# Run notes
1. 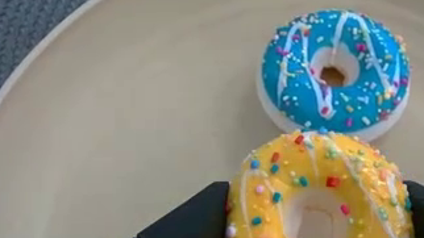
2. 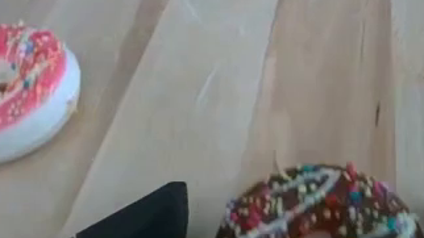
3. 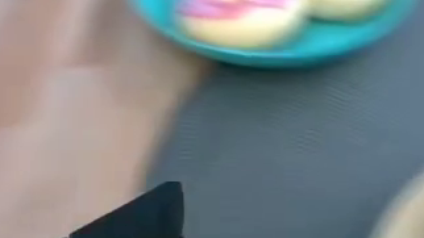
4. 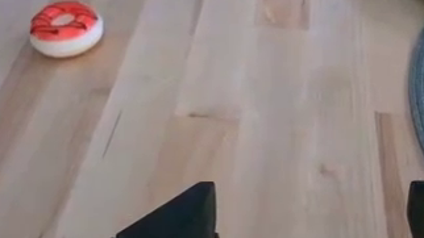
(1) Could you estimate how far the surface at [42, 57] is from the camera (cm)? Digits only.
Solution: 33.2
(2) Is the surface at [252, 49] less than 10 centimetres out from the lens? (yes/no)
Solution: No
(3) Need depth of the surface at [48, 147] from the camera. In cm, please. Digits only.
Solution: 27.9
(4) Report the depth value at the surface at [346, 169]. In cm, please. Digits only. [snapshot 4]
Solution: 24.7
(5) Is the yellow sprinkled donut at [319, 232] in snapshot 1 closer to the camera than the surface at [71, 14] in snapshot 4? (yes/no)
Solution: Yes
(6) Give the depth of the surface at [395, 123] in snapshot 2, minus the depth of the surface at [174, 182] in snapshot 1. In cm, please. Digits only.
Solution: -2.7
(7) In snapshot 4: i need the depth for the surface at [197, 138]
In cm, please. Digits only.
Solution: 27.2
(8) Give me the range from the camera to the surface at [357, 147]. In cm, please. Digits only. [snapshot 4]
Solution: 25.6
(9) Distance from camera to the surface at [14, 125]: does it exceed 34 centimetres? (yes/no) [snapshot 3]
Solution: No
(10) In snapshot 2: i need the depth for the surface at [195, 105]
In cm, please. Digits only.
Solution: 13.9
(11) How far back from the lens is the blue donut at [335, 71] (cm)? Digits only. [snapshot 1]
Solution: 14.0
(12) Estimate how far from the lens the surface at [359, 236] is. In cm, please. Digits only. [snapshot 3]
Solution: 20.0
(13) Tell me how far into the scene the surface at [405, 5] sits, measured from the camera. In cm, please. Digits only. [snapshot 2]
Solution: 15.4
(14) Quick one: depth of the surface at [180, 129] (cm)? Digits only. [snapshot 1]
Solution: 15.7
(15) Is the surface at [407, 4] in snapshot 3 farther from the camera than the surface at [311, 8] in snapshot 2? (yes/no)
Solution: Yes
